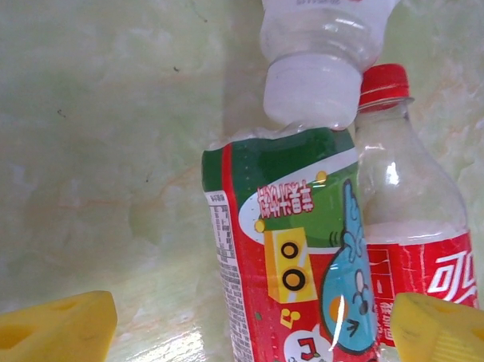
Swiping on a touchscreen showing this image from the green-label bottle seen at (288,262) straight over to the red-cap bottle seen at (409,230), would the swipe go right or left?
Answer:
right
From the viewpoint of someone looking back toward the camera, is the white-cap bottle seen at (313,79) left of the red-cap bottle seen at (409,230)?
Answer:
no
